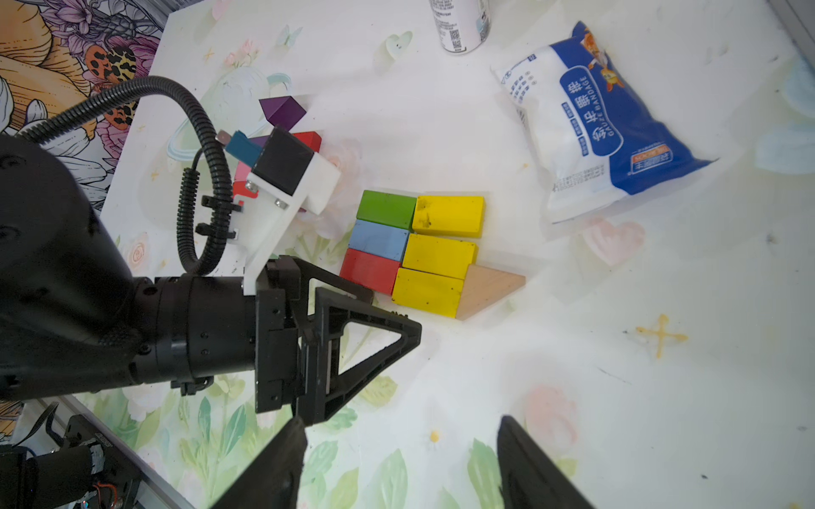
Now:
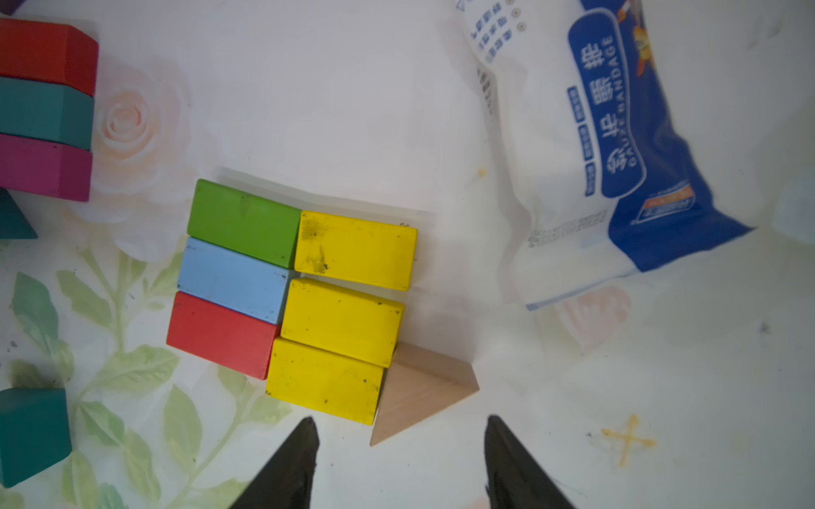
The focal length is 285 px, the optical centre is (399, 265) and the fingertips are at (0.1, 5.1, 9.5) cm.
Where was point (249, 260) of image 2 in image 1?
[387, 227]
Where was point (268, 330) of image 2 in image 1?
[395, 264]
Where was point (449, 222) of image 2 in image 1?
[506, 195]
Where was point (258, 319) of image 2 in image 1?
[389, 259]
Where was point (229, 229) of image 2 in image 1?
[377, 212]
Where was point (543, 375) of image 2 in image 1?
[582, 287]
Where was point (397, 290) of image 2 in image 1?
[472, 233]
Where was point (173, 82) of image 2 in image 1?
[354, 148]
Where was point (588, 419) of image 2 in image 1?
[623, 319]
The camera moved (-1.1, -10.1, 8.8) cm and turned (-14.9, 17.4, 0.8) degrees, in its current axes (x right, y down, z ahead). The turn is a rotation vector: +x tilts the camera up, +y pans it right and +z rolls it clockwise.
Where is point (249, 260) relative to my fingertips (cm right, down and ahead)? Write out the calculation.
In image 1: (387, 227)
Lens distortion: small
With the camera's turn undone = (387, 227) rotated by (14.9, -17.4, -0.8) degrees = (290, 142)
Parallax in y = 142 - 260 = -118 px
Pixels from centre = 142 - 265 = -123 px
Depth = (focal length · move down - pixels from centre · move ahead) / parallax = (285 · (-10.1) - (-123) · 8.8) / (-118) = (-2878.5 - (-1082.4)) / (-118) = -1796.1 / (-118) = 15.2 cm
Right of the camera = (x - centre x) · depth / focal length = (249 - 399) · 15.2 / 285 = -8.0 cm
Down from the camera = (y - centre y) · depth / focal length = (260 - 265) · 15.2 / 285 = -0.3 cm
From the fingertips = (right, down, depth) - fingertips = (-8.0, -0.3, 15.2) - (0.1, 5.1, 9.5) = (-8.1, -5.4, 5.7) cm
Would the fingertips close on that exact spot? no
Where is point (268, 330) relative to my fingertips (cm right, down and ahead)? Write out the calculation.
In image 1: (395, 264)
Lens distortion: small
With the camera's turn undone = (395, 264) rotated by (14.9, -17.4, -0.8) degrees = (302, 186)
Parallax in y = 186 - 330 = -144 px
Pixels from centre = 186 - 265 = -79 px
Depth = (focal length · move down - pixels from centre · move ahead) / parallax = (285 · (-10.1) - (-79) · 8.8) / (-144) = (-2878.5 - (-695.2)) / (-144) = -2183.3 / (-144) = 15.2 cm
Right of the camera ≈ -6.9 cm
Down from the camera ≈ 3.2 cm
From the fingertips = (right, down, depth) - fingertips = (-6.9, 3.2, 15.2) - (0.1, 5.1, 9.5) = (-7.0, -1.9, 5.7) cm
Would the fingertips close on that exact spot? no
